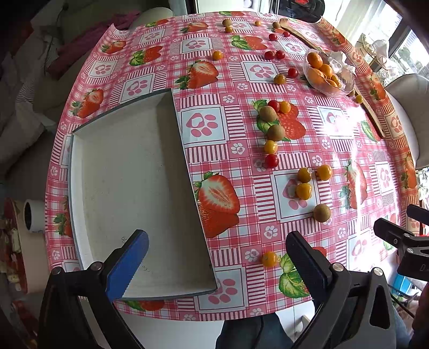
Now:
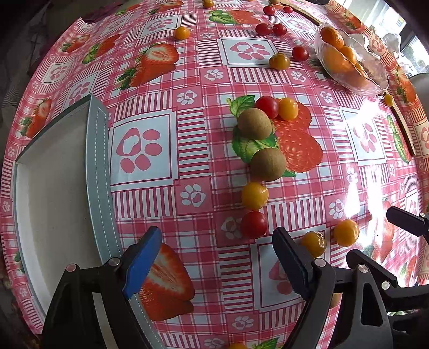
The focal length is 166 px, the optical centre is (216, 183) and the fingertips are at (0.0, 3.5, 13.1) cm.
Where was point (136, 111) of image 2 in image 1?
[197, 103]
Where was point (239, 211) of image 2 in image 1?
[263, 156]
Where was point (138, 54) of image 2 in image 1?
[186, 66]
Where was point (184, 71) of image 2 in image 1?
[224, 83]
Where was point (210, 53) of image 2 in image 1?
[238, 72]
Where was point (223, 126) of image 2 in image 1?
[251, 115]
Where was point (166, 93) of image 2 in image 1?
[215, 95]
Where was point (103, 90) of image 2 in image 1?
[164, 88]
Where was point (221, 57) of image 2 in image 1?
[244, 75]
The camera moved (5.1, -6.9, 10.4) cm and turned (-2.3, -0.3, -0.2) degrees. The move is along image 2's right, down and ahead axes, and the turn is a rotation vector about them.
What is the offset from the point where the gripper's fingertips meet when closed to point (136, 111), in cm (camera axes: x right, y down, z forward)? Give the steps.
Same point in image 1: (197, 103)
Lens distortion: too large to triangulate
Depth by eye ~ 14.3 cm
Right of the camera ~ -8.2 cm
Down from the camera ~ -7.4 cm
Offset = (right, down, depth) - fingertips = (-8.2, -7.4, 14.3) - (0.0, 3.5, 13.1) = (-8.2, -10.9, 1.2) cm
Between the fingers? no
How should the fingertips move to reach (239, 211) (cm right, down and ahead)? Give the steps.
Same point in image 1: (263, 156)
Lens distortion: small
Corrected for the turn = (263, 156) rotated by (2.3, 0.3, 0.2) degrees = (264, 149)
Parallax in y = 149 - 211 = -62 px
Pixels from centre = 149 - 183 = -34 px
Depth = (focal length * move down - pixels from centre * move ahead) / parallax = (166 * (-6.9) - (-34) * 10.4) / (-62) = (-1145.4 - (-353.6)) / (-62) = -791.8 / (-62) = 12.8 cm
Right of the camera = (x - centre x) * depth / focal length = (239 - 216) * 12.8 / 166 = 1.8 cm
Down from the camera = (y - centre y) * depth / focal length = (211 - 183) * 12.8 / 166 = 2.2 cm
Offset = (right, down, depth) - fingertips = (1.8, 2.2, 12.8) - (0.0, 3.5, 13.1) = (1.8, -1.3, -0.3) cm
Between the fingers? maybe
